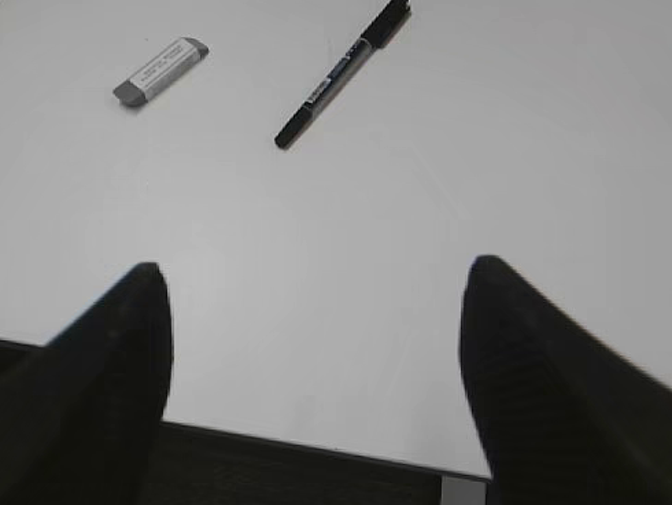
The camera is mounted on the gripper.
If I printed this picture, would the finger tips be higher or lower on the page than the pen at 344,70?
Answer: In the picture, the finger tips appear lower than the pen at 344,70.
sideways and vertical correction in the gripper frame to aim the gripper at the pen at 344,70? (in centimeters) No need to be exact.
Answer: The alignment correction needed for the pen at 344,70 in the gripper frame is 2 centimeters right and 4 centimeters down.
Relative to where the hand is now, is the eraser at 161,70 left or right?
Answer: Left for the eraser at 161,70.
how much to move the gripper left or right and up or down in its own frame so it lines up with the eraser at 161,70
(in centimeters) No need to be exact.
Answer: The gripper should go 9 centimeters left and 4 centimeters down.
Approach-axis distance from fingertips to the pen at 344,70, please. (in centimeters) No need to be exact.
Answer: Around 30 centimeters forward.
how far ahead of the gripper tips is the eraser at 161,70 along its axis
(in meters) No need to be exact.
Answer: 0.30 meters from the fingertips.
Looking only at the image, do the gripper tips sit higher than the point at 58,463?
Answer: Yes.
